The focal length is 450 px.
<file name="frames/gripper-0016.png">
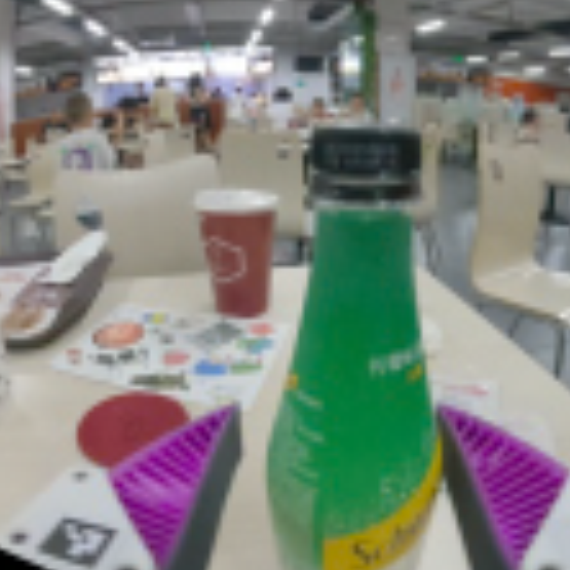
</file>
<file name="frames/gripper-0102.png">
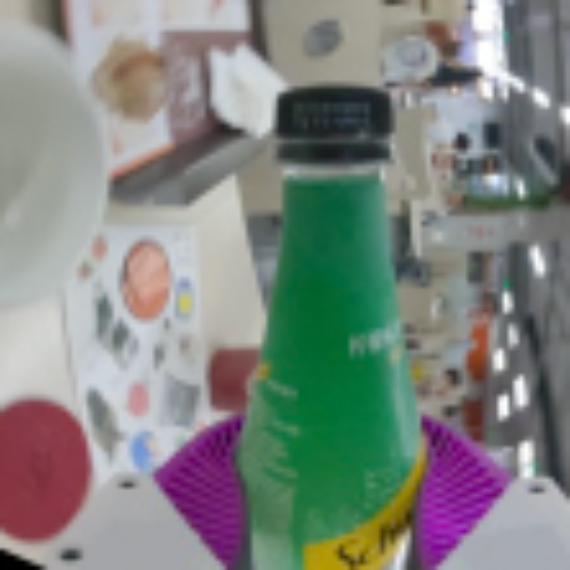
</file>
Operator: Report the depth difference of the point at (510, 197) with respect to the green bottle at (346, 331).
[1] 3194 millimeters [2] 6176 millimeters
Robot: [2] 6176 millimeters
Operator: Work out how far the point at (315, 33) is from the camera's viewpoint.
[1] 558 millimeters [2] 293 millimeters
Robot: [1] 558 millimeters
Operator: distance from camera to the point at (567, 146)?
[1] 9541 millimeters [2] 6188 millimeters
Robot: [2] 6188 millimeters
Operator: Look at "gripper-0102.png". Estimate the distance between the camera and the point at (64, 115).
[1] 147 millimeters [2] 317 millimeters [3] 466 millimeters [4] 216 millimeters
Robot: [1] 147 millimeters
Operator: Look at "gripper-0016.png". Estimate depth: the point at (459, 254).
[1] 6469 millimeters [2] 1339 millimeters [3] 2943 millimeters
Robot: [3] 2943 millimeters
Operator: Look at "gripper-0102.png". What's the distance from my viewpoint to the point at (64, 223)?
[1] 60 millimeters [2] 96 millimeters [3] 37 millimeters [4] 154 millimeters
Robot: [4] 154 millimeters
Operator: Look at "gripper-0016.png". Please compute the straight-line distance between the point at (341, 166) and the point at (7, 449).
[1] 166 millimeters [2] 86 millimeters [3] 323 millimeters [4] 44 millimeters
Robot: [3] 323 millimeters
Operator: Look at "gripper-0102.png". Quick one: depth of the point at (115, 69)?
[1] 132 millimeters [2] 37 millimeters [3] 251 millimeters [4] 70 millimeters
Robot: [3] 251 millimeters
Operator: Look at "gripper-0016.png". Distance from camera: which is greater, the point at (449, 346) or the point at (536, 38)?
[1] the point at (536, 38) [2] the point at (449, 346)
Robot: [1] the point at (536, 38)
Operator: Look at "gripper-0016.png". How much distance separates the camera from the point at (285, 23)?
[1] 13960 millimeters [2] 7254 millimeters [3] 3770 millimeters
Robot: [2] 7254 millimeters
